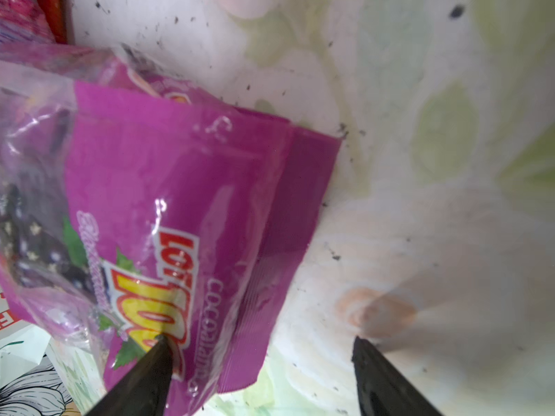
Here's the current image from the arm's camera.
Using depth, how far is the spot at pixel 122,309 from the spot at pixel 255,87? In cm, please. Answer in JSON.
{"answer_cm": 9.4}

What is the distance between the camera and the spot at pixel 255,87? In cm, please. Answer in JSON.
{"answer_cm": 9.6}

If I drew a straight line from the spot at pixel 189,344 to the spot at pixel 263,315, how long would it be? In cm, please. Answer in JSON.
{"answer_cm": 3.6}

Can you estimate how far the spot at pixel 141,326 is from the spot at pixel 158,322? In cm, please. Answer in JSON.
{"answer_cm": 0.9}

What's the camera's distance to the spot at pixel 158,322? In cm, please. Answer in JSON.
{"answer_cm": 7.6}

